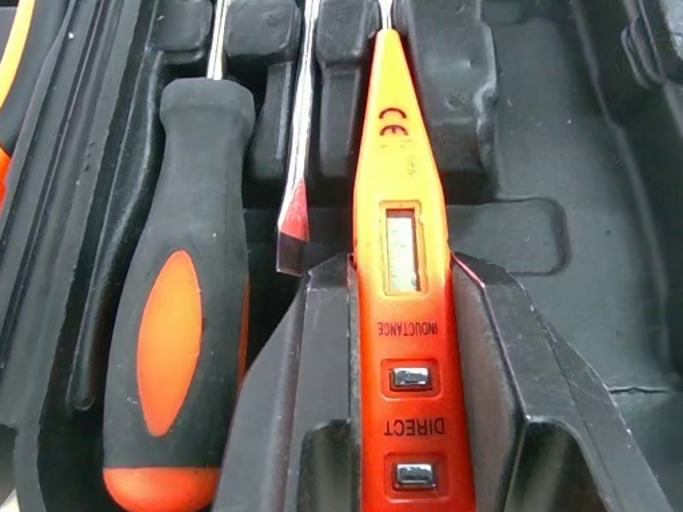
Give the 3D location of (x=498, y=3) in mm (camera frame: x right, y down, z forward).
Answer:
(44, -72, 145)

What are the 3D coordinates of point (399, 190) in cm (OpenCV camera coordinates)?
(1.0, -1.2, 9.5)

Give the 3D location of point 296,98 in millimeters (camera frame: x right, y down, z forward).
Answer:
(-10, -36, 121)

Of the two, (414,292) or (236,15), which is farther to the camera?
(236,15)

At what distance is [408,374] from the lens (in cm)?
8.2

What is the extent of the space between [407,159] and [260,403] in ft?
0.18

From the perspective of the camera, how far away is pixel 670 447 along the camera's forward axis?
103mm

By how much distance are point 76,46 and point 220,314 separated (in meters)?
0.07

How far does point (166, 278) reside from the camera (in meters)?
0.10

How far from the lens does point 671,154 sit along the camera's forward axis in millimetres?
108

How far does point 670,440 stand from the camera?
10.4 cm

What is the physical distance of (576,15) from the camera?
138 mm

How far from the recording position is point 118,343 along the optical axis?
93 mm

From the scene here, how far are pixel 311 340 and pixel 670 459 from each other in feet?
0.27

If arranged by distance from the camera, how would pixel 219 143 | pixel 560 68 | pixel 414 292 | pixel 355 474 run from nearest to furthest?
pixel 355 474, pixel 414 292, pixel 219 143, pixel 560 68

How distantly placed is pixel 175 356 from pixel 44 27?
91 mm

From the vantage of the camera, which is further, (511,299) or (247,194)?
(247,194)

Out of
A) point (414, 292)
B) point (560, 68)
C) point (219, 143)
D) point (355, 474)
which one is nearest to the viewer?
point (355, 474)

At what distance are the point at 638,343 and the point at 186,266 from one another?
94 millimetres

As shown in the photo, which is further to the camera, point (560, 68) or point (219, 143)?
point (560, 68)

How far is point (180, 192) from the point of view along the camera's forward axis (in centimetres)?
10.5

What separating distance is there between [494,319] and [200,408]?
4.9cm

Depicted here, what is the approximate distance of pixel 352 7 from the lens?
12.8cm
